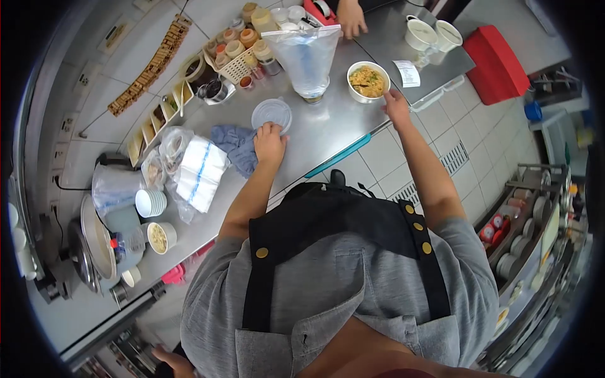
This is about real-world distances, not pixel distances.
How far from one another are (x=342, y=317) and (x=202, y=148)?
0.655 metres

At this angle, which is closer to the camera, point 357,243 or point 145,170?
point 357,243

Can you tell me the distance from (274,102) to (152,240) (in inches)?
29.65

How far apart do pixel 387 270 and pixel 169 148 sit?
73.6cm

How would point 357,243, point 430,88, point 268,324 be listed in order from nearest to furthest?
1. point 268,324
2. point 357,243
3. point 430,88

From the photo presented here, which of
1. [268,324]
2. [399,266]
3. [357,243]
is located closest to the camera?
[268,324]

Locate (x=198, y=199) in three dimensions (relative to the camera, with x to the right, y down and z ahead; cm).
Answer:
(-40.6, 3.7, 65.2)

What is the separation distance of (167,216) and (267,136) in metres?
0.571

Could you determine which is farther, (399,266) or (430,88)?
(430,88)

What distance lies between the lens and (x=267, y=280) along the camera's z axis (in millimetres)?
188

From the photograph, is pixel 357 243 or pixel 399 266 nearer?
pixel 399 266

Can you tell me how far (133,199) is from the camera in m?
0.556

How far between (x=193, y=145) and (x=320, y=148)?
0.451 meters

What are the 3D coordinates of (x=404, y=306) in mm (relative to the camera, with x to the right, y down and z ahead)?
(92, 109, 140)

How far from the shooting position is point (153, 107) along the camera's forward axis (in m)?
0.543

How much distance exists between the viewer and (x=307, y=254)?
0.696ft

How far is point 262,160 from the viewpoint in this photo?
1.704 ft

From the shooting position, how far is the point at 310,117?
0.657 meters

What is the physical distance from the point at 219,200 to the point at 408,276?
655mm

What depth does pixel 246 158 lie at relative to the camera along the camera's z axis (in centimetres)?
59.1

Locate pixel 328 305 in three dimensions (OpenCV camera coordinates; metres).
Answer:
(0.020, 0.108, 0.156)

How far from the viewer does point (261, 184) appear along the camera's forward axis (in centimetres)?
46.6

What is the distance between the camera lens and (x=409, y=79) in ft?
1.770
